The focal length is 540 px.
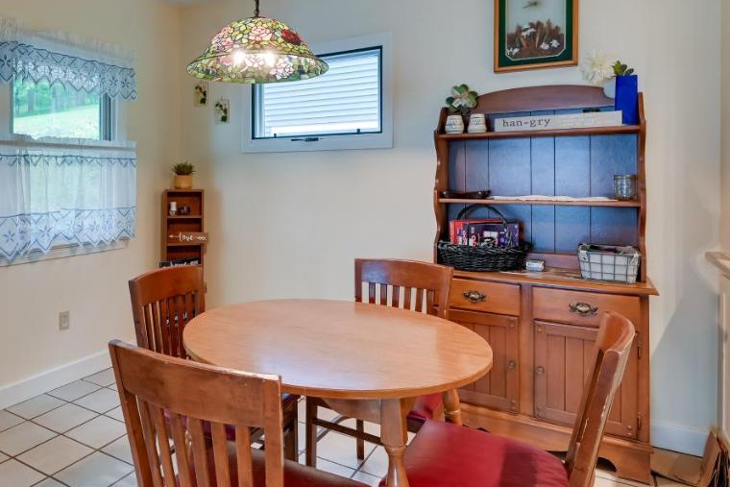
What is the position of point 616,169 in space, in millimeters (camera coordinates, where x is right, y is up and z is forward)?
(1201, 381, 2893)

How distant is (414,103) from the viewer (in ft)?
10.6

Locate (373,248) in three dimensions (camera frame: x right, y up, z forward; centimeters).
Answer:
(2, -2, 341)

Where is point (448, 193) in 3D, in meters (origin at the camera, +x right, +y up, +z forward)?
(0.44, 0.29, 3.16)

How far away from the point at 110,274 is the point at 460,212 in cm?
230

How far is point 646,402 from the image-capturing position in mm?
2641

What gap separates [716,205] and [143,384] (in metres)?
2.67

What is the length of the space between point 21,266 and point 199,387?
2429 millimetres

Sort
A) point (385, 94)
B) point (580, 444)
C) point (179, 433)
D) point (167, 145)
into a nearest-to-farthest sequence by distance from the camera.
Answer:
1. point (179, 433)
2. point (580, 444)
3. point (385, 94)
4. point (167, 145)

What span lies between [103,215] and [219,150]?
988 millimetres

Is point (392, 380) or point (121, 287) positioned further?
point (121, 287)

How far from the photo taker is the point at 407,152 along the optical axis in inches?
129

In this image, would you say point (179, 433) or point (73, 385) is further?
point (73, 385)

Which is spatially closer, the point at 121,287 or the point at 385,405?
the point at 385,405

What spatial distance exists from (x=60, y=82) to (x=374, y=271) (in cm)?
217

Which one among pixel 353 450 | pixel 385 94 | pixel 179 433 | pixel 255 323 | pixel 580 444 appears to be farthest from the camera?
pixel 385 94

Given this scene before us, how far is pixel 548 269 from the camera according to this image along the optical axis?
2.97 meters

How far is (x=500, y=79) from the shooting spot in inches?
120

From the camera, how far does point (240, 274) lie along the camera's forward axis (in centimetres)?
384

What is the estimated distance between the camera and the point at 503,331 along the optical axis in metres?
2.78

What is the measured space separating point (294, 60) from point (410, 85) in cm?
140

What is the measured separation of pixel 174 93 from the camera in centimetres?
388

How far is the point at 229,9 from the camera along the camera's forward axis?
369cm
